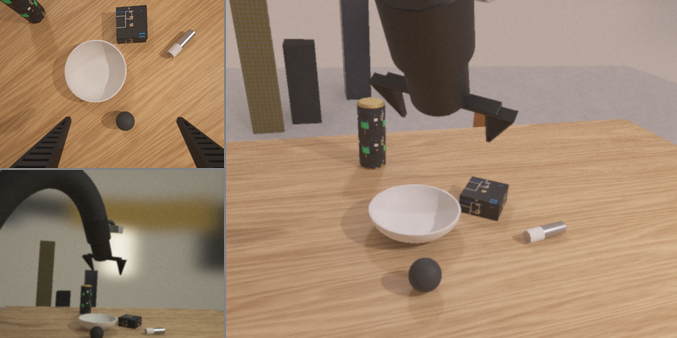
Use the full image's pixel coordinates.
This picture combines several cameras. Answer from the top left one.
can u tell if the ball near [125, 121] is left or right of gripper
right
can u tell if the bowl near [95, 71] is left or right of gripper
left
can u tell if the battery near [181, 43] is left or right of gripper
right
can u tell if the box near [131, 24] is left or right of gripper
right
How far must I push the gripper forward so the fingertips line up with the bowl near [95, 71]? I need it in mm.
214 millimeters
